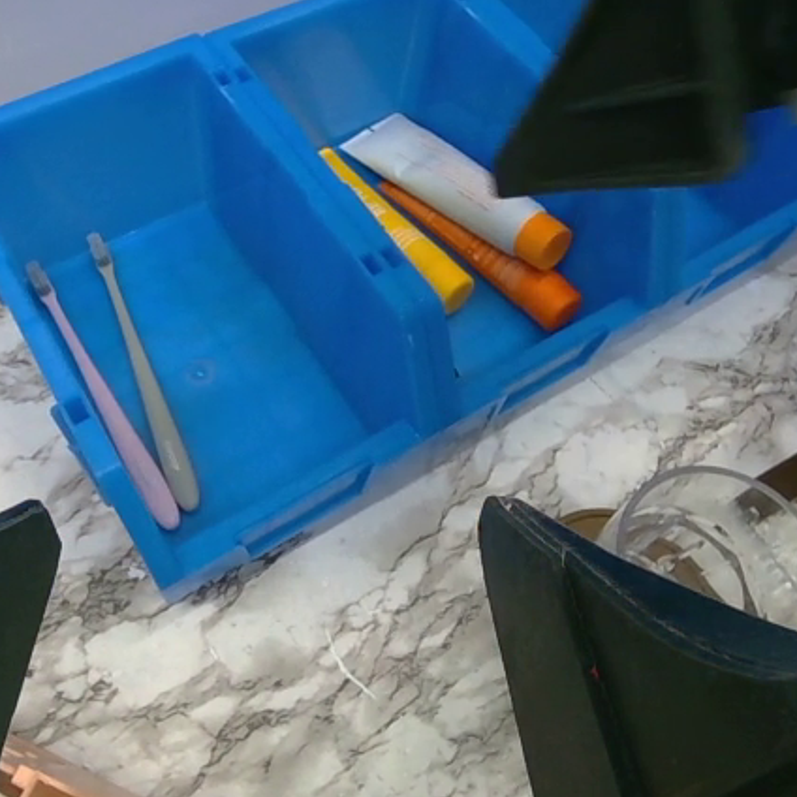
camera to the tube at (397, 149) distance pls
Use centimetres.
about 47.6 centimeters
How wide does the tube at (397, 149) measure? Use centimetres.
about 3.5 centimeters
